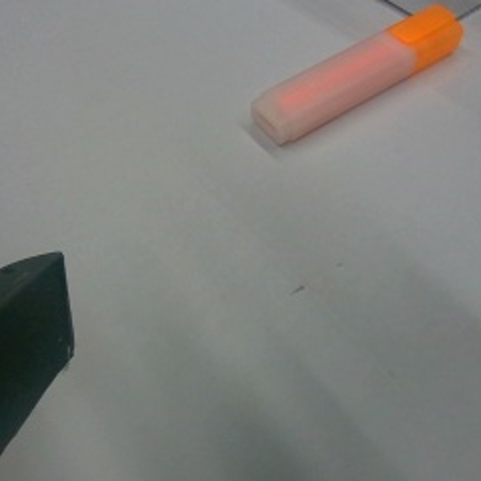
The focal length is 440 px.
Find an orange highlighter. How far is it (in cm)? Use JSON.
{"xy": [347, 79], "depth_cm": 19.7}
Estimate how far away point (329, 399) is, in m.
0.140
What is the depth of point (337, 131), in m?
0.201
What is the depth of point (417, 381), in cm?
14.2
